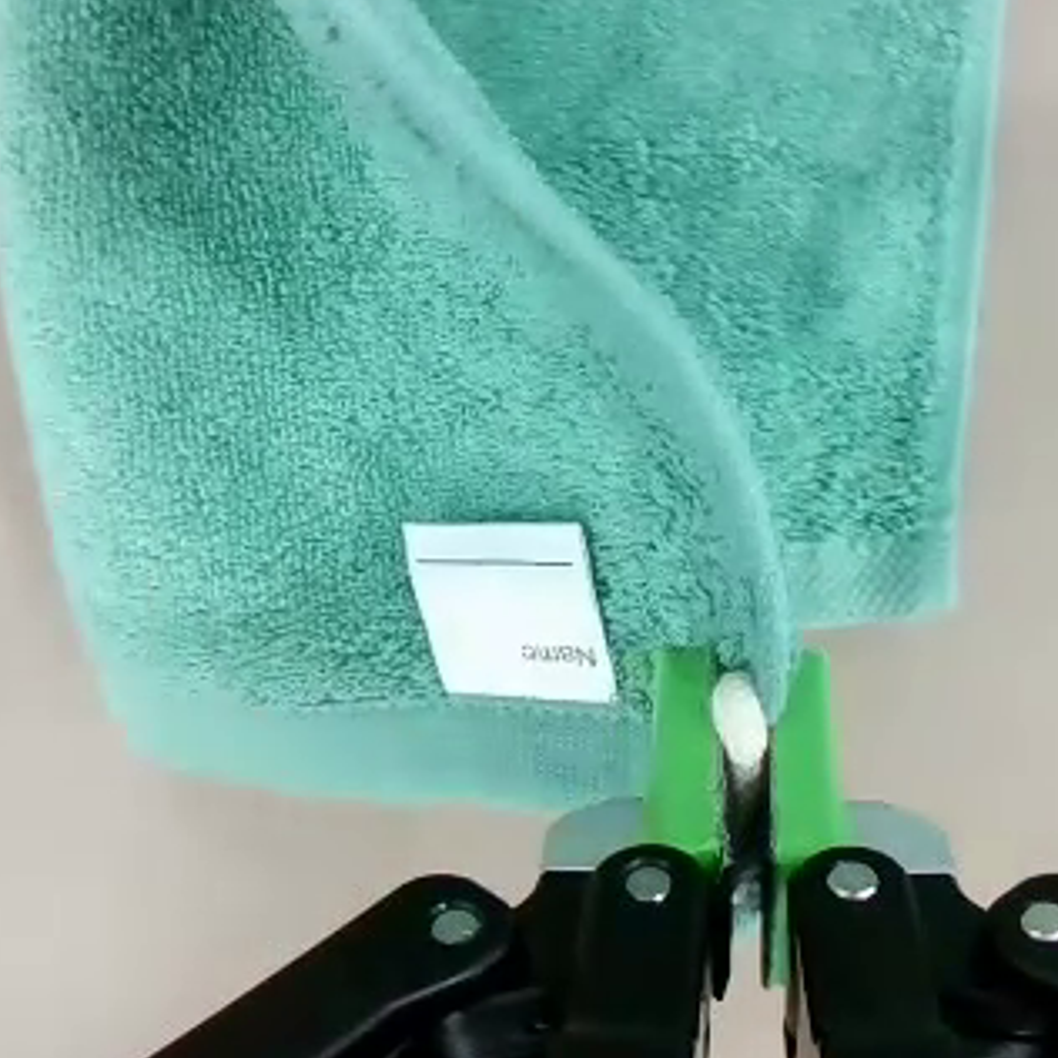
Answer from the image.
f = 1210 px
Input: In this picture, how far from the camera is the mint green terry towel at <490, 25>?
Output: 196mm
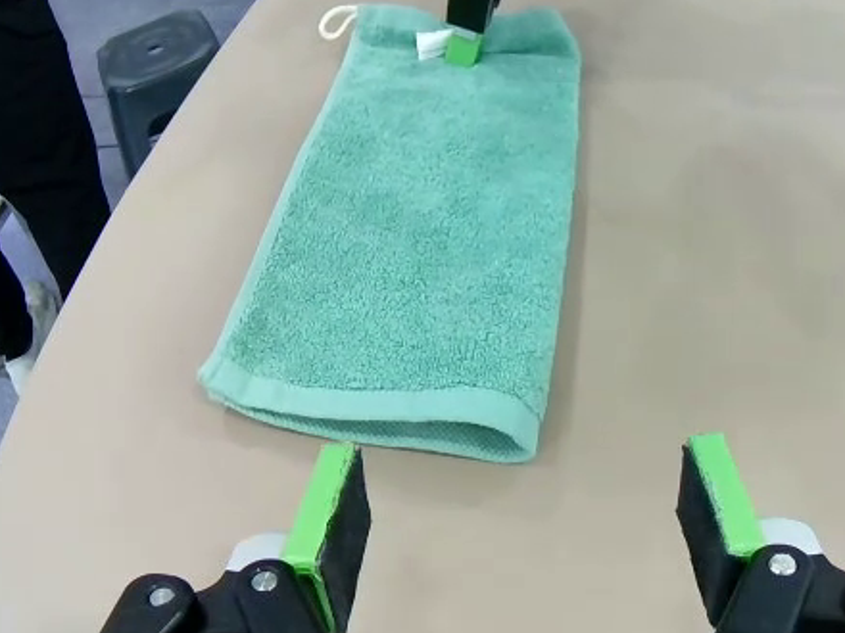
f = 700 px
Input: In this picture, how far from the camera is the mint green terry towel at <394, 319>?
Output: 358mm
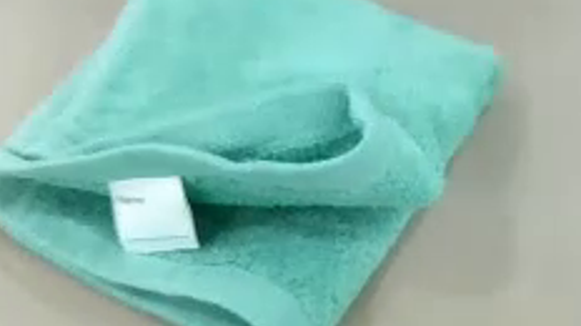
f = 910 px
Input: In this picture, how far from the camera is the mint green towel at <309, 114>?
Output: 382mm
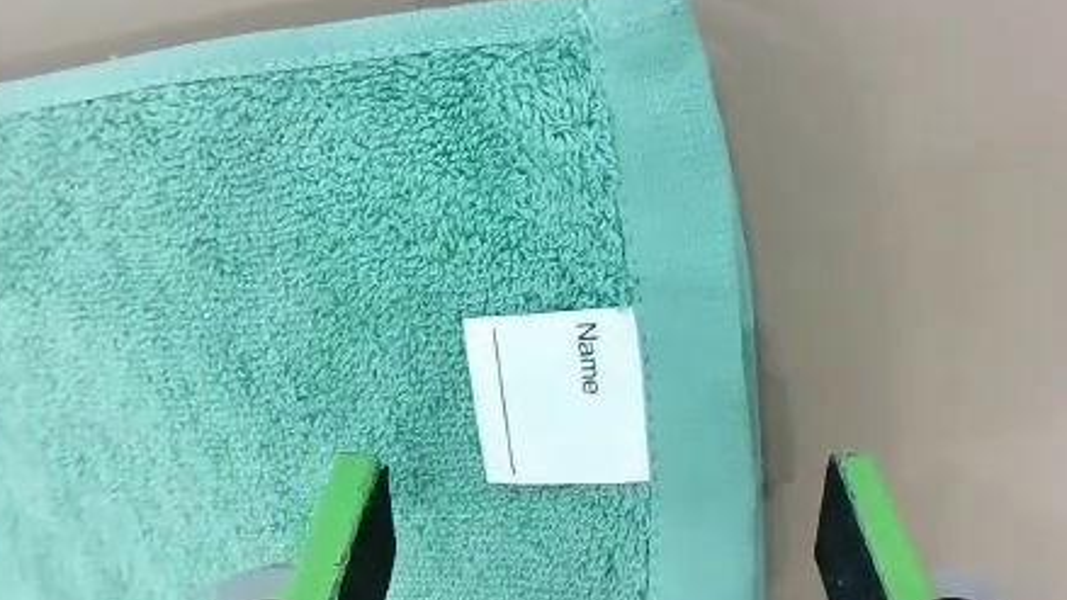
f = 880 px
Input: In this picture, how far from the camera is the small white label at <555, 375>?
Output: 152mm
